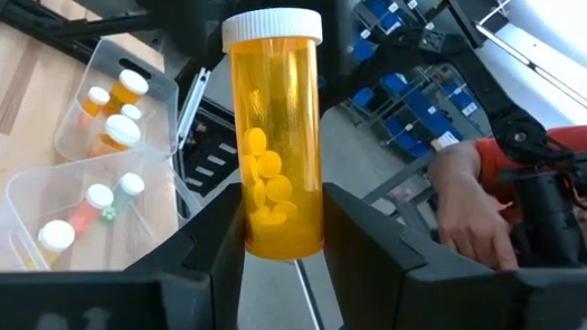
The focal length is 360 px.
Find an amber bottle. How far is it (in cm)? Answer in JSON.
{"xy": [275, 133], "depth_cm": 9.7}
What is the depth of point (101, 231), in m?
0.42
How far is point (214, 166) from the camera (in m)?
0.83
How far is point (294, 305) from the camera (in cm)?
193.1
